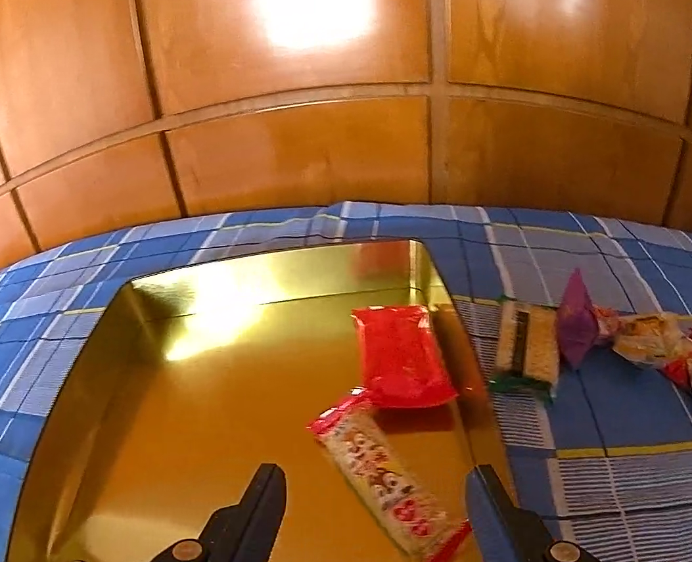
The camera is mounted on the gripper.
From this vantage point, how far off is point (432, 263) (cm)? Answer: 29.8 centimetres
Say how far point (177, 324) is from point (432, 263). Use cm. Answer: 23.7 centimetres
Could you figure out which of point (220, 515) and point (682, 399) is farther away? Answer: point (682, 399)
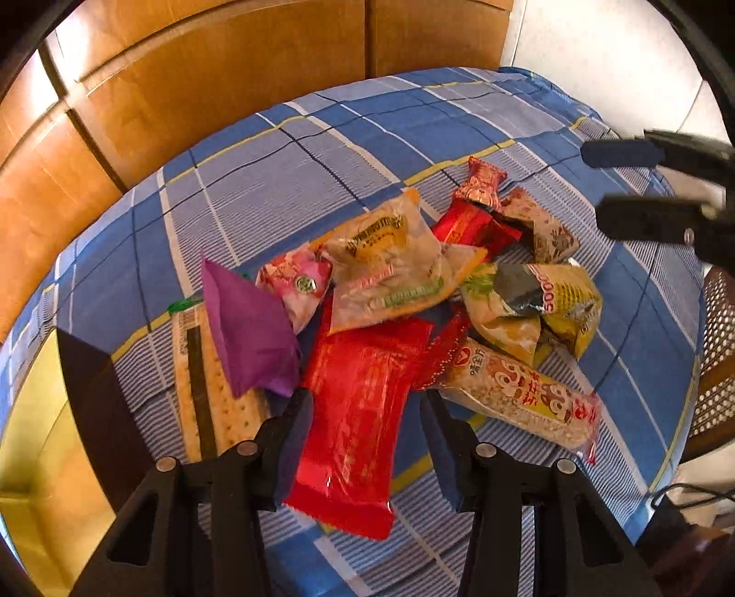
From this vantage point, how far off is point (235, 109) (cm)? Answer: 25.6 centimetres
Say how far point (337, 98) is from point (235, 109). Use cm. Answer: 13.1 centimetres
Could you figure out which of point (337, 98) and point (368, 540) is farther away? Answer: point (337, 98)
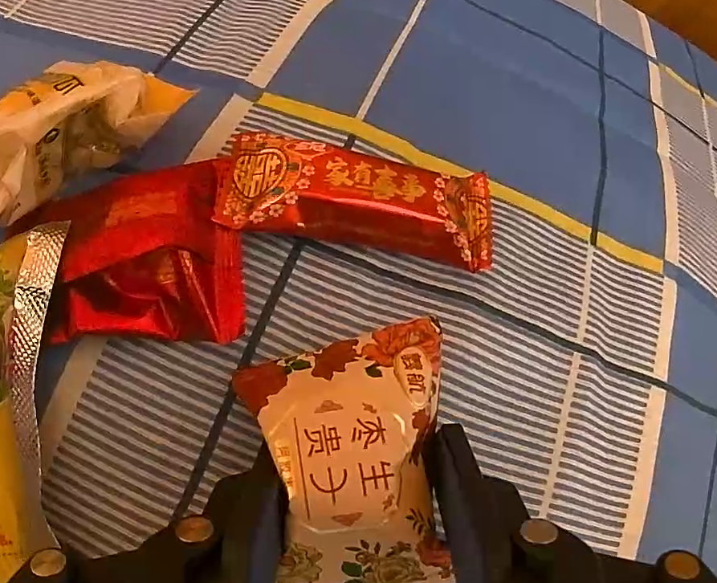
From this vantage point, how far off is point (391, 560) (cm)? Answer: 9.6 centimetres
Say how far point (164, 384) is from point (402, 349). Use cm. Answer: 6.2 centimetres
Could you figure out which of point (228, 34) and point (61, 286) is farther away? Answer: point (228, 34)
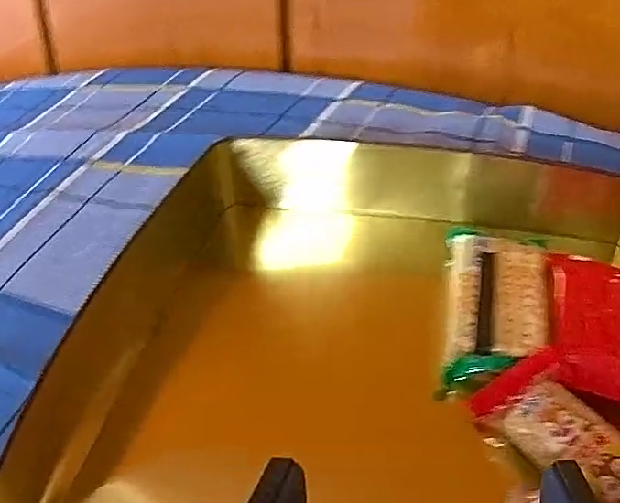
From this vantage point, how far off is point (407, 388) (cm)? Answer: 25.5 centimetres
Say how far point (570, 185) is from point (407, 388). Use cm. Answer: 16.3 centimetres
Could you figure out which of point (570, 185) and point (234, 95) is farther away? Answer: point (234, 95)
